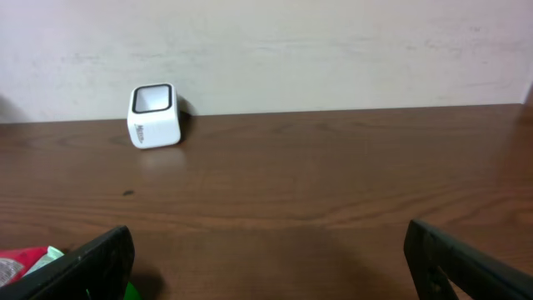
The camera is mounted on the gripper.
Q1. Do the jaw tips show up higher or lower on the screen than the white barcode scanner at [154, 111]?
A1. Lower.

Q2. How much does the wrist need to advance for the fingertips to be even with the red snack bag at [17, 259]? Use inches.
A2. Around 4.7 inches.

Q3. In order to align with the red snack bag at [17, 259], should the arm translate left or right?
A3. Left.

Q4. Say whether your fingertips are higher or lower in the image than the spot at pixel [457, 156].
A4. Lower.

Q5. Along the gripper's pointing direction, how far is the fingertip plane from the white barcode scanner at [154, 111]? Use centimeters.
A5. Around 39.2 centimeters.

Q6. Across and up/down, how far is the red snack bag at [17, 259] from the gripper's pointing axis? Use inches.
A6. 9.5 inches to the left and 5.3 inches down.

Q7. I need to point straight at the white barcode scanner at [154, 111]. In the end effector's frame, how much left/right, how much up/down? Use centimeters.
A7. 19.9 centimeters to the left and 6.7 centimeters down.

